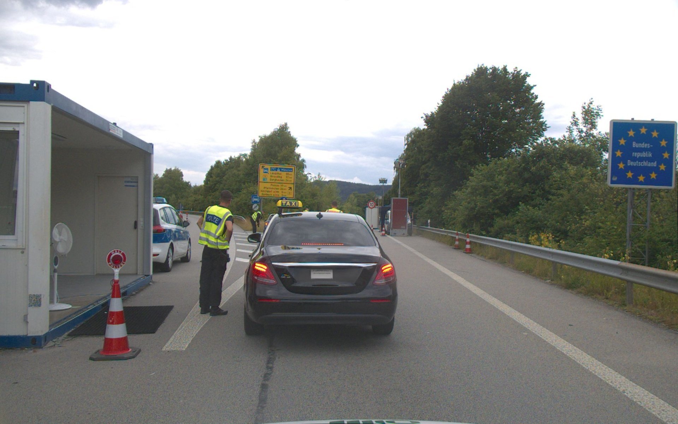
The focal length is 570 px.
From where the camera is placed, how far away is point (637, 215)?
16.8 meters

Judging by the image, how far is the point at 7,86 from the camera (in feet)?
20.3

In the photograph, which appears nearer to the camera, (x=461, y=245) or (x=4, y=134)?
(x=4, y=134)

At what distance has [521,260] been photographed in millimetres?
17342

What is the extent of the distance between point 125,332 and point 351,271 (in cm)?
246

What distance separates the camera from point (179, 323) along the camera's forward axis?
7539 millimetres

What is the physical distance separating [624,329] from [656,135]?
7243 mm

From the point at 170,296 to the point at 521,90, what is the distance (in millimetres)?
38436

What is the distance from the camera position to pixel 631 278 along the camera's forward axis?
9842mm

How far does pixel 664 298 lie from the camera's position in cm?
979

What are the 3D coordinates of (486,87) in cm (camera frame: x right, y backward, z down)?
(1039, -4165, -842)

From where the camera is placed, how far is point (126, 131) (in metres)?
9.71

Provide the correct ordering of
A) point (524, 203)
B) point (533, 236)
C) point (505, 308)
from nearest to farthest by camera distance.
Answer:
1. point (505, 308)
2. point (533, 236)
3. point (524, 203)

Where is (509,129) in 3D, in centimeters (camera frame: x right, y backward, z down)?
(1214, -4186, -554)

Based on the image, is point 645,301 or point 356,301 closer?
point 356,301

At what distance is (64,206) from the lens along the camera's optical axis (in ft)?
38.9

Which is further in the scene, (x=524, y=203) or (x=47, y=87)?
(x=524, y=203)

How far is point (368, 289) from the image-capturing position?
614cm

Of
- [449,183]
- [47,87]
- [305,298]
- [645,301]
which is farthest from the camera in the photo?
[449,183]

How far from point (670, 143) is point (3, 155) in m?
14.1

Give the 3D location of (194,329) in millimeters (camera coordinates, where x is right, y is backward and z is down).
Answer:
(-1908, -7240, 1465)

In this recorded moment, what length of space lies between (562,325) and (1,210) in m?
9.59

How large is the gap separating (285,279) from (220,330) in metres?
2.06
